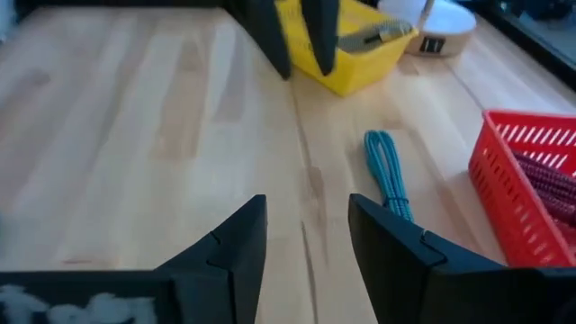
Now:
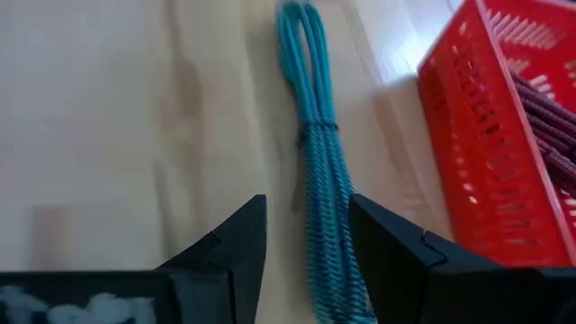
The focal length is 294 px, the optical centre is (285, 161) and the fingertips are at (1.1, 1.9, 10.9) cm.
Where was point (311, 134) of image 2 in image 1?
[390, 205]
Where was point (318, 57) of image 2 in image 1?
[391, 159]
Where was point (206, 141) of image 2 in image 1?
[327, 211]
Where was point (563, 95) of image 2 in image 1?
out of view
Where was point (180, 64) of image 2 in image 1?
[310, 170]
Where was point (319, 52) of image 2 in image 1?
[392, 156]
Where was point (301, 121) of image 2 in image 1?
[383, 199]
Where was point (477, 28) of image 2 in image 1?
[491, 135]
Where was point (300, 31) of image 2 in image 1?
[379, 147]
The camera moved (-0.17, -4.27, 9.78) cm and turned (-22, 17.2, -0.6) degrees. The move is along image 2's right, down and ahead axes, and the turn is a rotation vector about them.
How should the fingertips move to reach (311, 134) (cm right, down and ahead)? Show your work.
Same point in image 1: (390, 205)
Lens distortion: small
Corrected for the turn = (390, 205) rotated by (22, -17.2, 0.6) degrees = (298, 91)
Shift in y = 91 - 134 = -43 px
Pixels from centre = 91 - 161 = -70 px
Depth = (focal length · move down - pixels from centre · move ahead) / shift = (294 · (-4.27) - (-70) · 9.78) / (-43) = (-1255.38 - (-684.6)) / (-43) = -570.78 / (-43) = 13.3 cm
Right of the camera = (x - centre x) · depth / focal length = (311 - 285) · 13.3 / 294 = 1.2 cm
Down from the camera = (y - centre y) · depth / focal length = (134 - 161) · 13.3 / 294 = -1.2 cm
From the fingertips = (right, down, depth) - fingertips = (1.2, -1.2, 13.3) - (1.1, 1.9, 10.9) = (0.1, -3.1, 2.4) cm
Between the fingers? no
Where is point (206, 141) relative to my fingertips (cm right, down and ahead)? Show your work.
Same point in image 1: (327, 211)
Lens distortion: small
Corrected for the turn = (327, 211) rotated by (22, -17.2, 0.6) degrees = (237, 96)
Shift in y = 96 - 141 = -45 px
Pixels from centre = 96 - 161 = -65 px
Depth = (focal length · move down - pixels from centre · move ahead) / shift = (294 · (-4.27) - (-65) · 9.78) / (-45) = (-1255.38 - (-635.7)) / (-45) = -619.68 / (-45) = 13.8 cm
Right of the camera = (x - centre x) · depth / focal length = (206 - 285) · 13.8 / 294 = -3.7 cm
Down from the camera = (y - centre y) · depth / focal length = (141 - 161) · 13.8 / 294 = -0.9 cm
From the fingertips = (right, down, depth) - fingertips = (-3.7, -0.9, 13.8) - (1.1, 1.9, 10.9) = (-4.8, -2.8, 2.9) cm
Between the fingers? no
